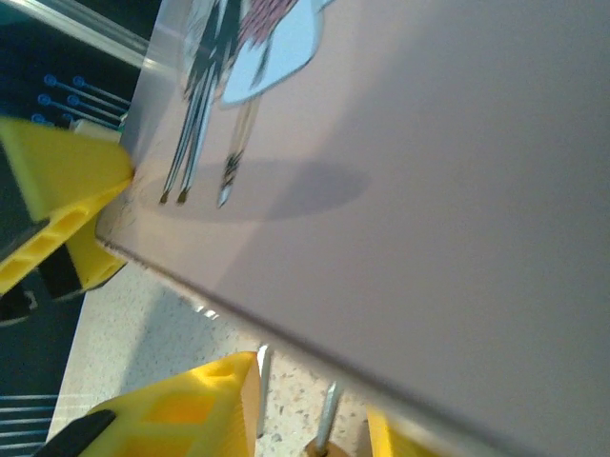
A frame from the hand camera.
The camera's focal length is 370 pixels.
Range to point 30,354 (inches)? 23.9
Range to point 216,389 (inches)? 2.8
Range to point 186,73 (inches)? 4.6
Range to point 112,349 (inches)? 15.9
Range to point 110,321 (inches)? 17.3
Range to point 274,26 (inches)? 2.9
